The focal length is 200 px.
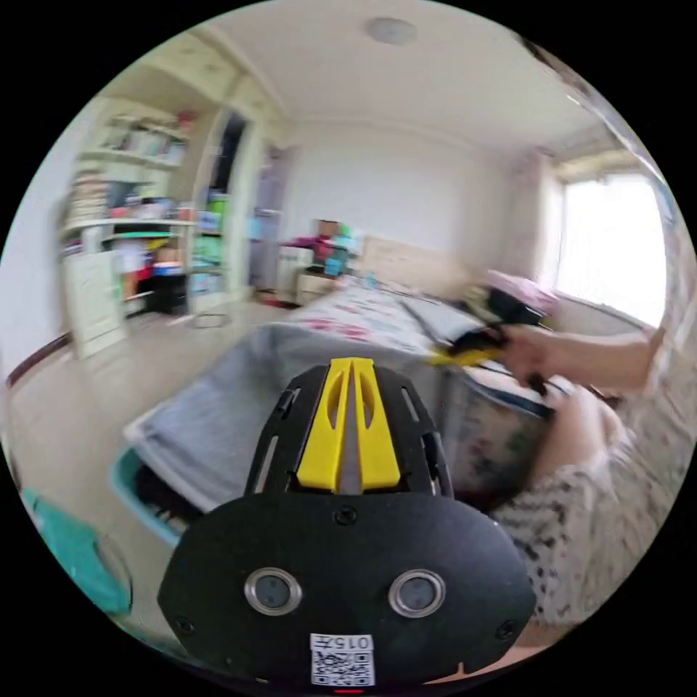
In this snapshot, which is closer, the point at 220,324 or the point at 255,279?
the point at 220,324

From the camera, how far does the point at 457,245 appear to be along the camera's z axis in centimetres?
262.3

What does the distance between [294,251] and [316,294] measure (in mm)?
712

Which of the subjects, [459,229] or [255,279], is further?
[255,279]

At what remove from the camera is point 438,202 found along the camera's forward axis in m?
2.397

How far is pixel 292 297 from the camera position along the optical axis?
283.0cm

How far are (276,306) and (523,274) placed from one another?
12.127 ft

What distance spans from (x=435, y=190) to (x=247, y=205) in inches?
110.63

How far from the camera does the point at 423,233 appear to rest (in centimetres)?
263.8

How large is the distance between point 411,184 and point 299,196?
5.662 ft

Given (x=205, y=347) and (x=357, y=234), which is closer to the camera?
(x=205, y=347)

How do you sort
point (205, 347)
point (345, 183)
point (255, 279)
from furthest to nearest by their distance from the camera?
point (255, 279) > point (345, 183) > point (205, 347)

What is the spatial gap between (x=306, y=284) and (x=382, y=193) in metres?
1.813

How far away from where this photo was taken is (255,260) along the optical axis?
2.999 m

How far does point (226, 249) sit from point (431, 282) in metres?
3.026

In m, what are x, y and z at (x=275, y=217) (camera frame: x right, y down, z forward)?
(-1.208, -2.223, 2.705)

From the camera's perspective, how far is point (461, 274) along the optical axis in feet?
9.088

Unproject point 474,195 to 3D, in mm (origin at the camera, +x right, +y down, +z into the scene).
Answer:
(1923, -2487, 2219)

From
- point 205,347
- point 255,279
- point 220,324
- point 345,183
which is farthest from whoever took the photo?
point 255,279

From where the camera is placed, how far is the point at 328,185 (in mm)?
2463

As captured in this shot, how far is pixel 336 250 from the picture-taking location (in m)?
2.603

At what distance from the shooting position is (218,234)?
81.68 inches

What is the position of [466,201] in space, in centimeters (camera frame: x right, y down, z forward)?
(178.4, -237.6, 229.4)
